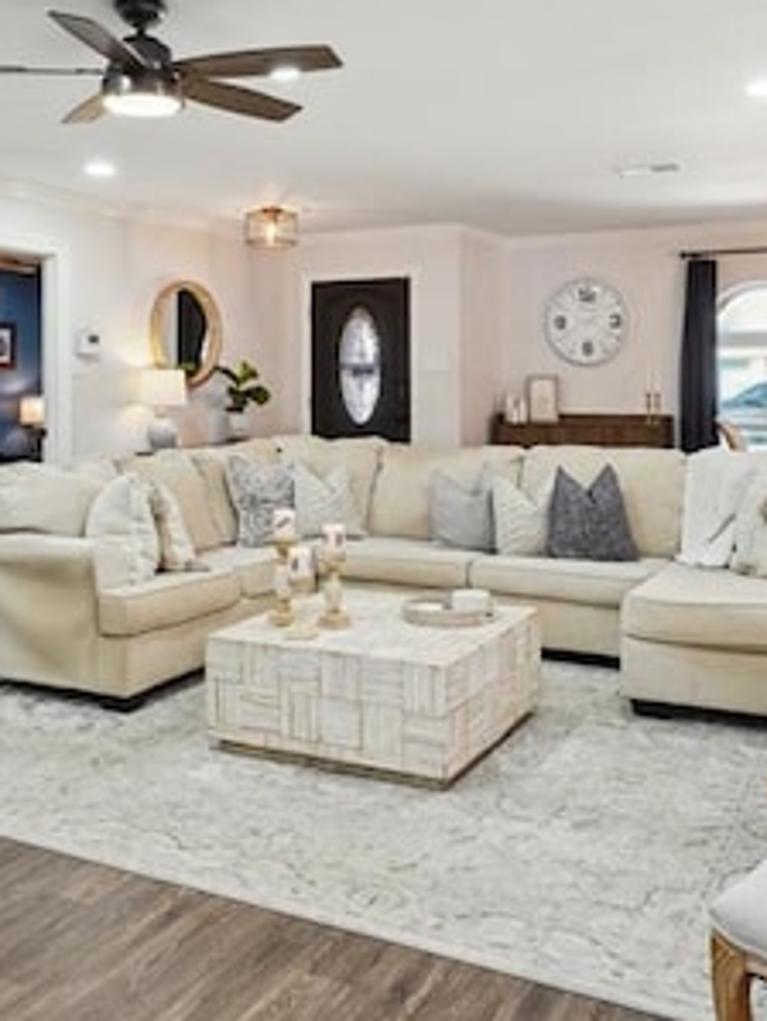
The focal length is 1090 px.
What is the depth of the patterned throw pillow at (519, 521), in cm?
522.7
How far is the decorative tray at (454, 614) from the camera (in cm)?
391.7
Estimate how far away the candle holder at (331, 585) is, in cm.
395.9
